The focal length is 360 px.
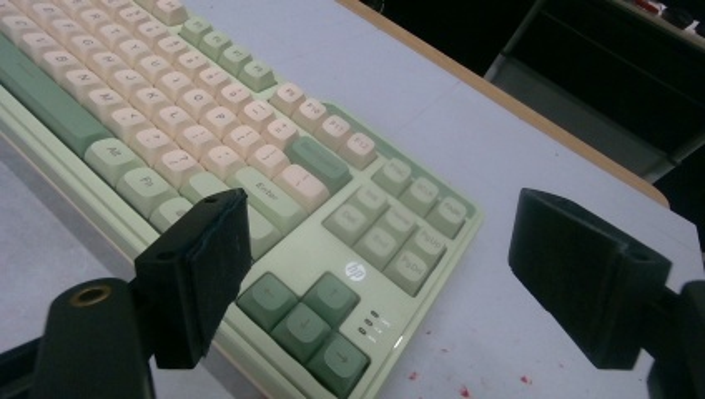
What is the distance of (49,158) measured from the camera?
6.48 inches

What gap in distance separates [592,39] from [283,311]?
1.618 m

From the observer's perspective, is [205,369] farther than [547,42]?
No

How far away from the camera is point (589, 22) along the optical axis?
1.301 m

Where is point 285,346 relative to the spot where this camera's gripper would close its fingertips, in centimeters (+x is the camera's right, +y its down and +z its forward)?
(-3.5, 5.1, 2.8)

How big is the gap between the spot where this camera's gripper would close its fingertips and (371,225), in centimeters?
7.8

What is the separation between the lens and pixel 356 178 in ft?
0.684

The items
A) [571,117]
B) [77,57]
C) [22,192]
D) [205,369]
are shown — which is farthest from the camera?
[571,117]

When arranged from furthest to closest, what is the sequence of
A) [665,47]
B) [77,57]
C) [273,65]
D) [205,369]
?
[665,47] > [273,65] > [77,57] > [205,369]

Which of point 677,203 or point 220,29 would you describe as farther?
point 677,203

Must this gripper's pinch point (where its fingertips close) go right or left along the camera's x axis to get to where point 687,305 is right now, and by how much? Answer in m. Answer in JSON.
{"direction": "right", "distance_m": 0.047}

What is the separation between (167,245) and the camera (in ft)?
0.223

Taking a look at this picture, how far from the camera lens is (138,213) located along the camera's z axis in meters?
0.161

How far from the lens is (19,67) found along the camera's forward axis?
18.1cm

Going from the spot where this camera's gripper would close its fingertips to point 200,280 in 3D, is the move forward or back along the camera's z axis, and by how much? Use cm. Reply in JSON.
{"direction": "back", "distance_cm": 4.3}

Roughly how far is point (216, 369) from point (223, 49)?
0.636 ft

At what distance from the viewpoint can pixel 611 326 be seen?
68 millimetres

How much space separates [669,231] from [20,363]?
461mm

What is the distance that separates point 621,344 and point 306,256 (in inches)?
4.89

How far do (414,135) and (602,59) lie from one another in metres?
1.423

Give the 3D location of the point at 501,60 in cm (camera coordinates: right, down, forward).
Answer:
(63.4, -58.7, 152.4)

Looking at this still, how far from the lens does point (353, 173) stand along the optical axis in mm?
211

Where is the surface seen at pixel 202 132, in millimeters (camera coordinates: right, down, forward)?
(-79, -35, 191)

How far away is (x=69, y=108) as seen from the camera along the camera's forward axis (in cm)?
17.6

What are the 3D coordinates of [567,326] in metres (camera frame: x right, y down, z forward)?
(0.047, 0.028, 0.079)

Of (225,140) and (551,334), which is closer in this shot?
(225,140)

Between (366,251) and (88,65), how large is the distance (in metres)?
0.187
